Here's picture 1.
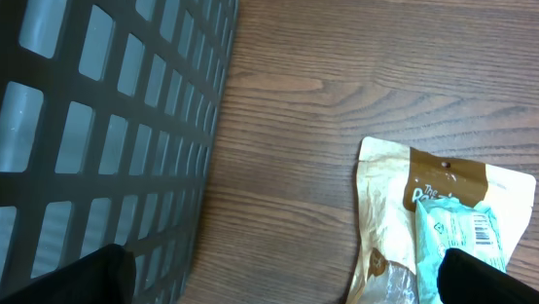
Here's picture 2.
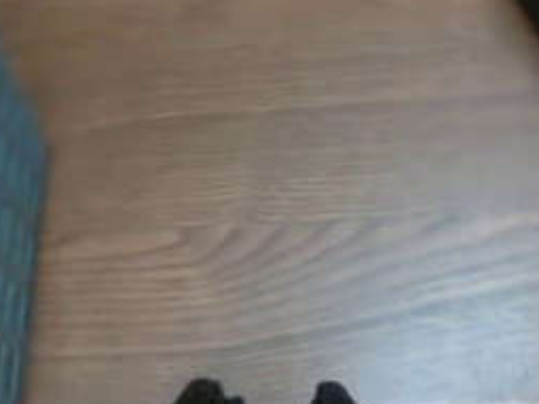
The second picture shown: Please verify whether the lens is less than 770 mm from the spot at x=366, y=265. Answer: Yes.
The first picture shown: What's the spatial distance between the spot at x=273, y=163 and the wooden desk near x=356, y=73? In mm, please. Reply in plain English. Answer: My estimate is 122 mm.
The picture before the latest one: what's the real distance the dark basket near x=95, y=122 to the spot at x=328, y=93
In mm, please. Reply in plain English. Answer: Close to 233 mm.
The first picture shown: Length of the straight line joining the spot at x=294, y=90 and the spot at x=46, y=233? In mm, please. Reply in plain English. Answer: Estimated: 251 mm.
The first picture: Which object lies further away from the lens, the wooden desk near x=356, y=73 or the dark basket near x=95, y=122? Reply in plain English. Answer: It's the wooden desk.
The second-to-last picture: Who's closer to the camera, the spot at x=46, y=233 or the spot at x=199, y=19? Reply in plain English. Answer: The spot at x=46, y=233 is closest.
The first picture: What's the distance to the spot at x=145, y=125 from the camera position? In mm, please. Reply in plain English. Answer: 161 mm.
